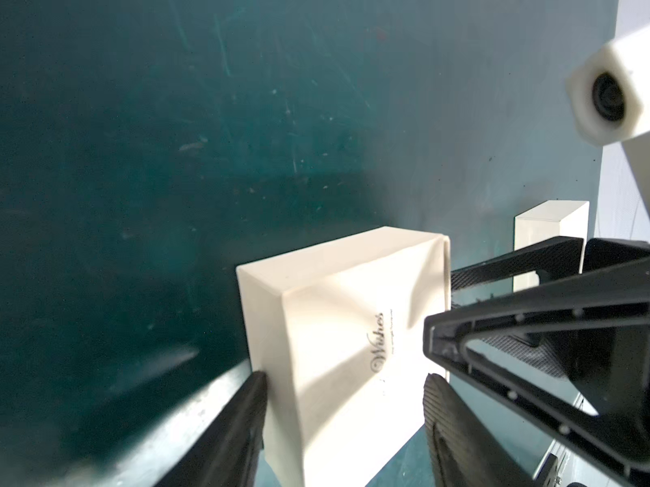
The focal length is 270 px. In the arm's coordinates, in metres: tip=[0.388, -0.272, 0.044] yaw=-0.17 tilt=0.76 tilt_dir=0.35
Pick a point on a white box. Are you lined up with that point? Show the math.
White box: at (338, 301)
Going straight down, the gripper lands at: (347, 390)
Offset right in the image ≈ -0.003 m
Offset up in the image ≈ 0.031 m
Image right, in the arm's axes = (cos(yaw), sin(yaw)) = (cos(-0.17), sin(-0.17)) = (0.986, -0.169)
Image up, in the arm's axes = (-sin(yaw), cos(yaw)) = (0.169, 0.986)
Move = offset right * image right + offset up * image up = -0.003 * (0.986, -0.169) + 0.031 * (0.169, 0.986) = (0.002, 0.031) m
Goal = tip + move = (0.388, -0.272) + (0.002, 0.031) = (0.390, -0.241) m
Distance to move = sqrt(0.002^2 + 0.031^2) = 0.031 m
Lined up (within 0.02 m)? 0.031 >= 0.02, so no
